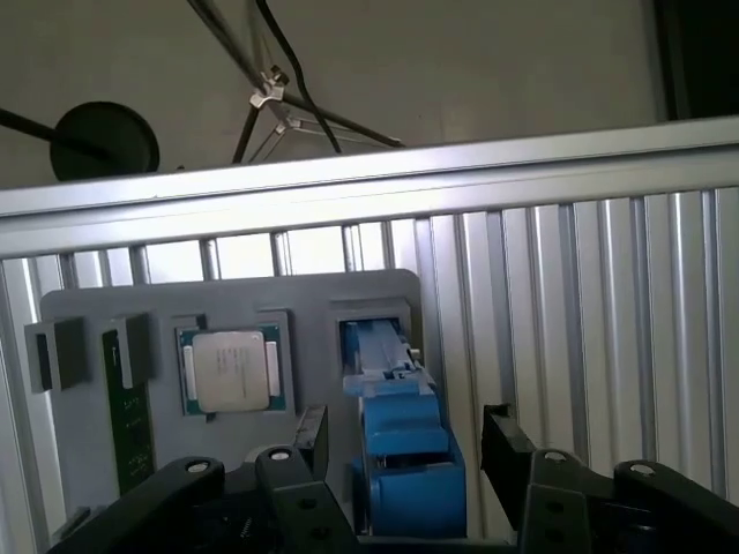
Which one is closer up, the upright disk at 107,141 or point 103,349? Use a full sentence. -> Of the two, the upright disk at 107,141 and point 103,349, the one nearest the camera is point 103,349.
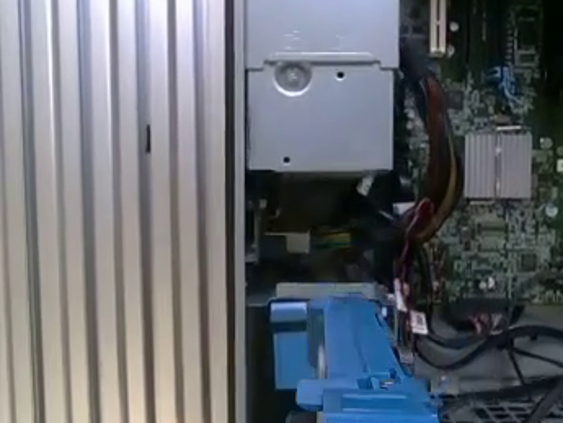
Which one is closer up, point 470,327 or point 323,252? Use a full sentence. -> Of the two, point 470,327 and point 323,252, the one nearest the camera is point 323,252.
